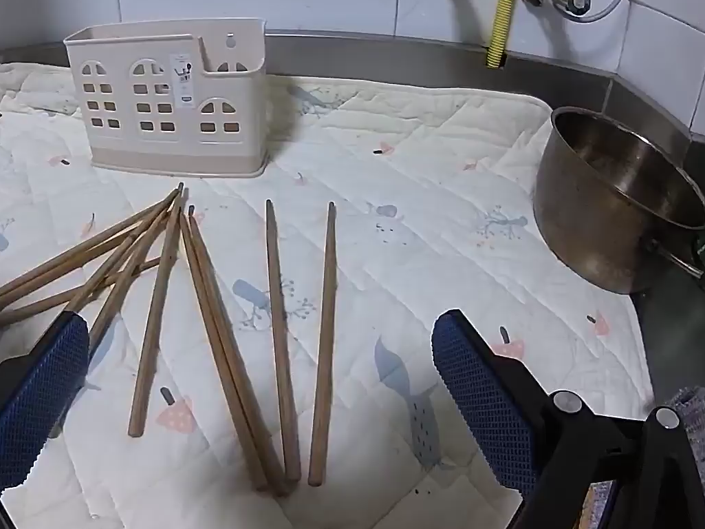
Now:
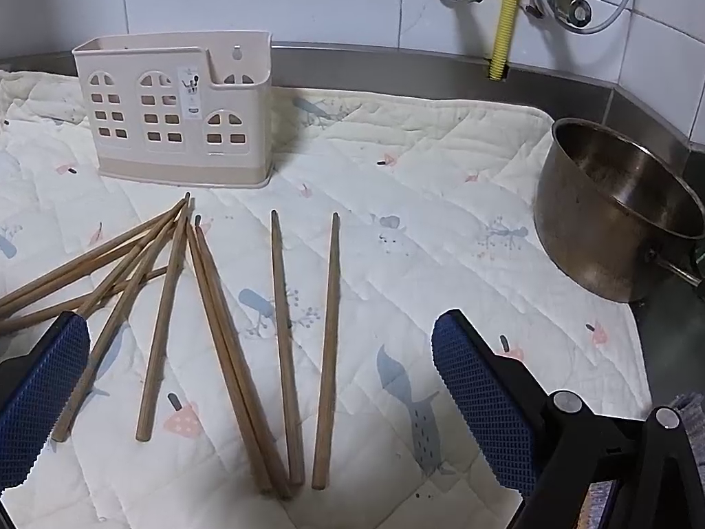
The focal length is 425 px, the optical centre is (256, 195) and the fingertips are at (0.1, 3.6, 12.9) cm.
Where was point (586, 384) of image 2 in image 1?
[587, 376]
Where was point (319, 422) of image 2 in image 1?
[315, 416]
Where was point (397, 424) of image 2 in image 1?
[396, 418]
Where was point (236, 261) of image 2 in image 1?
[231, 251]
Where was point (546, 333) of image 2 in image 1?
[547, 324]
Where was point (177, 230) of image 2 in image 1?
[170, 221]
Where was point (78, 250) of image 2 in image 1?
[71, 242]
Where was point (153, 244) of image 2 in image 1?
[145, 235]
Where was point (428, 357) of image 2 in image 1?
[428, 353]
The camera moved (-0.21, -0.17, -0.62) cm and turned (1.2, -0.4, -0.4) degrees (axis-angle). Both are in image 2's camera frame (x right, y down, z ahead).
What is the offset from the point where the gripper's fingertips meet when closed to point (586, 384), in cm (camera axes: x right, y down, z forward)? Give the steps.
Same point in image 1: (587, 376)
Lens distortion: too large to triangulate
Depth: about 20.2 cm
Right of the camera: about 22.5 cm
Down from the camera: about 12.8 cm
Offset = (right, down, depth) - fingertips = (22.5, 12.8, 20.2) - (0.1, 3.6, 12.9) = (22.4, 9.2, 7.3) cm
Between the fingers? no
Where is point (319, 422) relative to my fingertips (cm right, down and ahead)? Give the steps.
Same point in image 1: (315, 416)
Lens distortion: too large to triangulate
Depth: about 21.3 cm
Right of the camera: about 3.5 cm
Down from the camera: about 12.8 cm
Offset = (right, down, depth) - fingertips = (3.5, 12.8, 21.3) - (0.1, 3.6, 12.9) = (3.4, 9.2, 8.4) cm
Between the fingers? no
